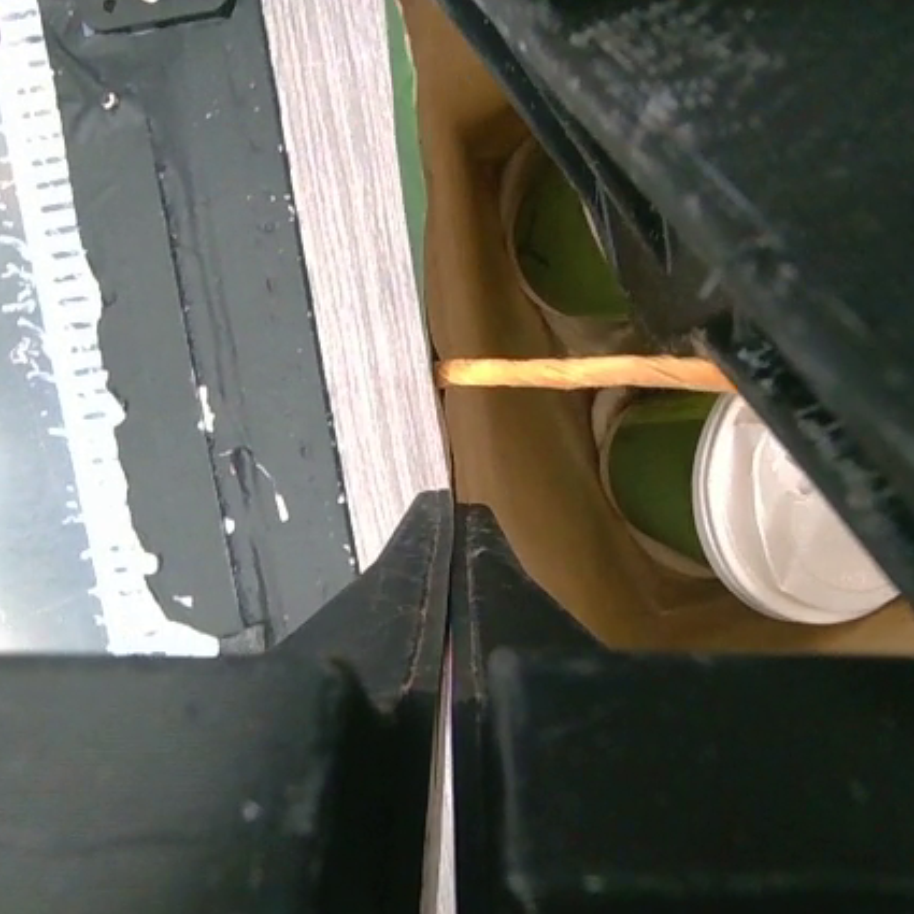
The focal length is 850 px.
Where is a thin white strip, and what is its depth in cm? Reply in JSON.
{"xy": [59, 291], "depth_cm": 39.7}
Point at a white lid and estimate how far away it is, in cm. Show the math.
Position in the image: (775, 538)
Opposite edges: (700, 447), (837, 620)
Apparent size = sqrt((837 - 700)**2 + (620 - 447)**2) = 221 px
Real size ~ 6.5 cm
Depth = focal length * real size / apparent size = 850 * 6.5 / 221 = 25.0 cm
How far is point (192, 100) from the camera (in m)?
0.386
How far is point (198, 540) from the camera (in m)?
0.408
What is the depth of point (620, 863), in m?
0.029
